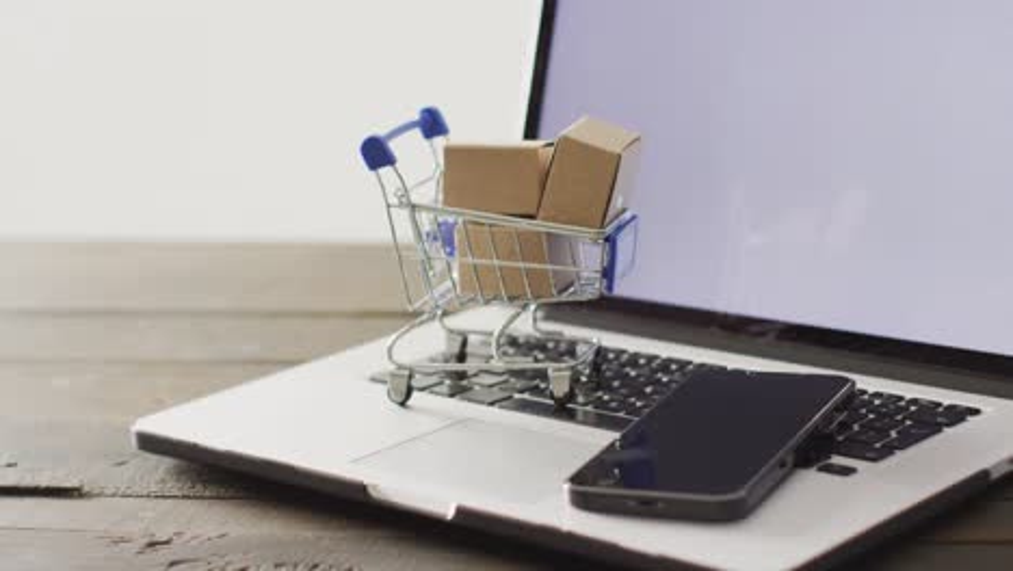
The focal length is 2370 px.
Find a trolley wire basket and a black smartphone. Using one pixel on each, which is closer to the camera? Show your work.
Trolley wire basket: pixel (488, 271), depth ≈ 106.4 cm
Black smartphone: pixel (713, 444), depth ≈ 94.4 cm
Compare the depths: 94.4 < 106.4
Closer to the camera: black smartphone
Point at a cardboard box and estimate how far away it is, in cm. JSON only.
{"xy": [591, 174], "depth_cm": 102.8}
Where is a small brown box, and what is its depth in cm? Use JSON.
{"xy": [496, 176], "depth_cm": 103.6}
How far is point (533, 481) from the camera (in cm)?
96.1
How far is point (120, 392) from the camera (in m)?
1.176
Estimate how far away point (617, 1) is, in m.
1.236
